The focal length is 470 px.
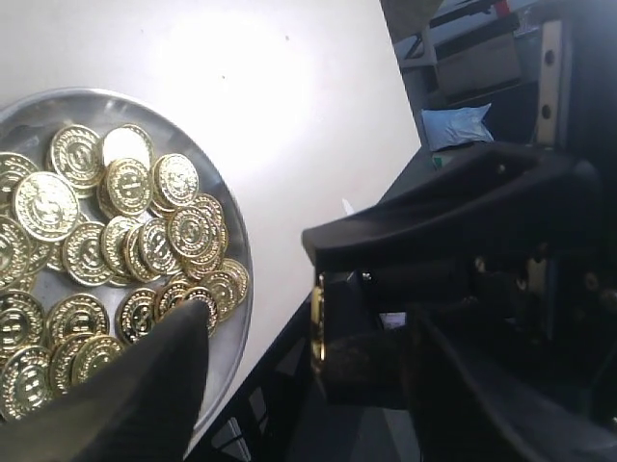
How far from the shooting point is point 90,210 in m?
0.259

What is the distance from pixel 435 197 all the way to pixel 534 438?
0.412ft

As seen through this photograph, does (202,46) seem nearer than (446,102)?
Yes

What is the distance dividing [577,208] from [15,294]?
227 millimetres

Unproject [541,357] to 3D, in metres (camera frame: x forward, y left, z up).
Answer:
(0.161, -0.079, -0.050)

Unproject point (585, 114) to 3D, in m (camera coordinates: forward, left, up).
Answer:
(0.147, -0.086, 0.029)

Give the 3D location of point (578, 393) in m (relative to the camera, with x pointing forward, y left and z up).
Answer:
(0.150, -0.085, -0.058)

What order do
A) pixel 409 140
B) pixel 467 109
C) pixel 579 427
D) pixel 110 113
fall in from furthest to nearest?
pixel 467 109 → pixel 409 140 → pixel 110 113 → pixel 579 427

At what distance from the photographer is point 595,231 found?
144 millimetres

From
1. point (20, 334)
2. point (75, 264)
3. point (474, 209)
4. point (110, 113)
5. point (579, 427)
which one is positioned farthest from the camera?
point (110, 113)

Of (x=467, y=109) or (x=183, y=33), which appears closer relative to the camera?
(x=183, y=33)

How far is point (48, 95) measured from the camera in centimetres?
23.8

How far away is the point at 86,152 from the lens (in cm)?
25.9

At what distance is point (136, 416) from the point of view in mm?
72

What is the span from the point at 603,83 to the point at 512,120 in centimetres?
362.4

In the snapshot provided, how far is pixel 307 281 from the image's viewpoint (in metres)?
0.443

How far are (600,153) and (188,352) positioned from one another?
0.131 metres

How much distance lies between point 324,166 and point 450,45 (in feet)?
6.103

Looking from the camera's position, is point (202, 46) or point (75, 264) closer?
point (75, 264)

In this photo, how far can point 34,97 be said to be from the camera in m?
0.231

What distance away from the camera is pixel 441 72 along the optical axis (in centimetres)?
368.1

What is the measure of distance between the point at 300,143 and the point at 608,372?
0.367 meters

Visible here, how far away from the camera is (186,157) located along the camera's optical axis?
1.041 ft
